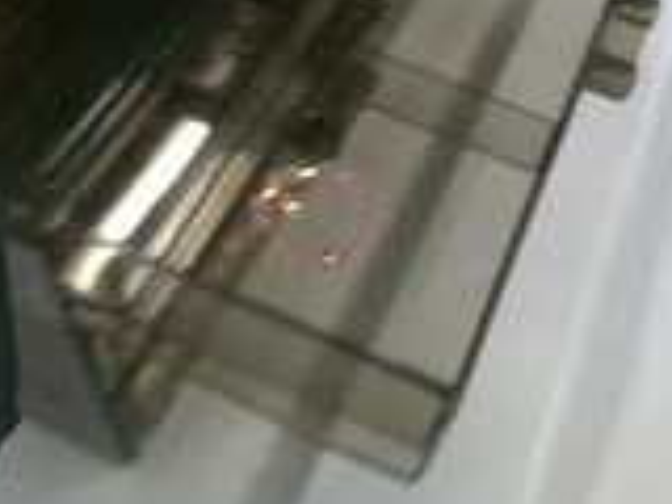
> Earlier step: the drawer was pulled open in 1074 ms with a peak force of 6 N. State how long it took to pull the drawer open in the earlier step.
It took 1074 ms to pull the drawer open.
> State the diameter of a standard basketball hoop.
A standard basketball hoop is 18 inches (about 46 cm) in diameter.
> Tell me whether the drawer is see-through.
Yes, it's see-through.
> Between the point at <144, 451> and the point at <123, 296>, what's the distance?
8.8 centimetres.
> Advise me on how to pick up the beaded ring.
Pinch it gently and lift without stretching it.
> Distance from camera: which is greater, the drawer box @ <178, 44> or the point at <485, 186>?
The point at <485, 186>.
> Give an estimate of the distance between the drawer box @ <178, 44> and the point at <6, 493>.
12.4 centimetres.
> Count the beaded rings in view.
There is one beaded ring.
